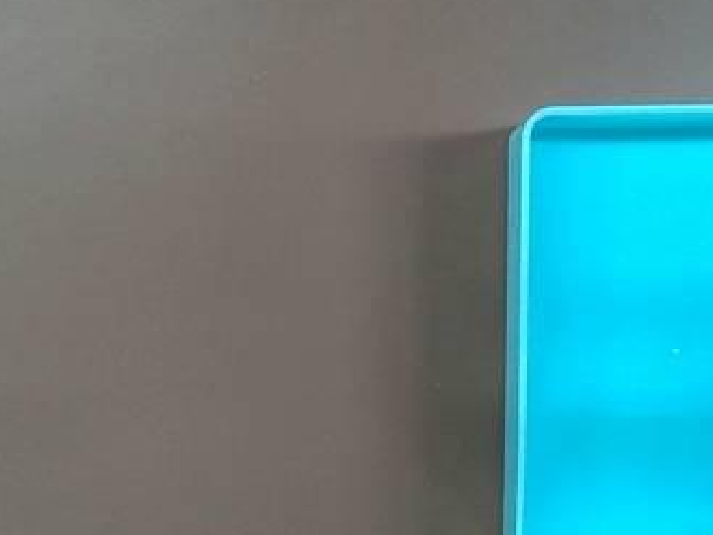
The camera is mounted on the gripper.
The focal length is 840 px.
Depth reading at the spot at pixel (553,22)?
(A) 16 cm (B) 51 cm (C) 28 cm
B
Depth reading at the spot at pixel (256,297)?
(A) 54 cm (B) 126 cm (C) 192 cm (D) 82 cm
A
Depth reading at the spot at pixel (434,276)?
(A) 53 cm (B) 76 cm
A
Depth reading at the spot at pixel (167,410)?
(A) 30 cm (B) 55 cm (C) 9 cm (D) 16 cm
B
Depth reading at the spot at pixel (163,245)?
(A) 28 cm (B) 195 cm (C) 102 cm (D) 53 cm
D
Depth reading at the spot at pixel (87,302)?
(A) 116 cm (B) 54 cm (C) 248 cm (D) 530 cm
B
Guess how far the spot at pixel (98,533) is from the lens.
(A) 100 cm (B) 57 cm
B
